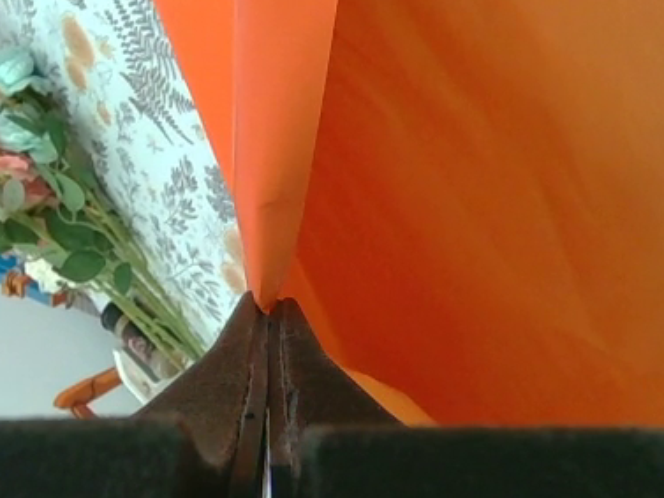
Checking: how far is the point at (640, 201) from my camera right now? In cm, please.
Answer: 21.3 cm.
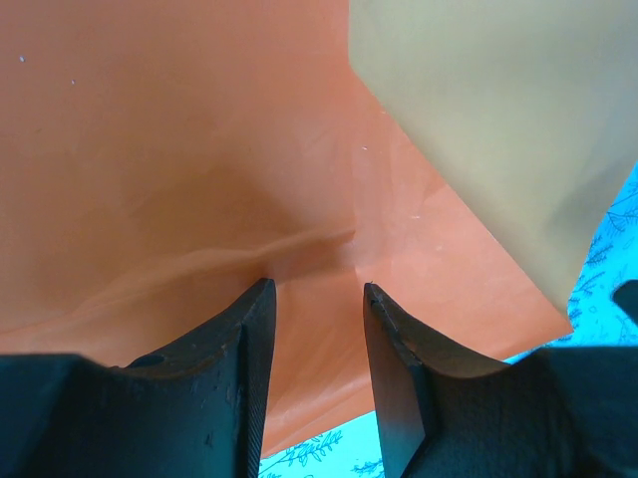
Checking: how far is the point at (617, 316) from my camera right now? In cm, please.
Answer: 28.8 cm.
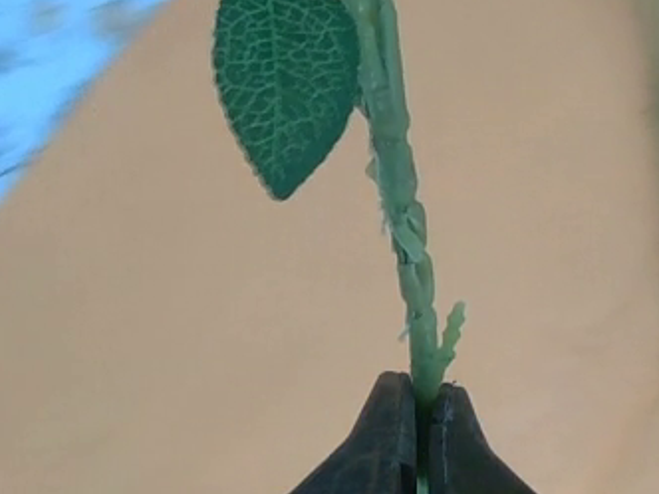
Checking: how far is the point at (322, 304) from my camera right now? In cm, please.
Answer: 34.1 cm.
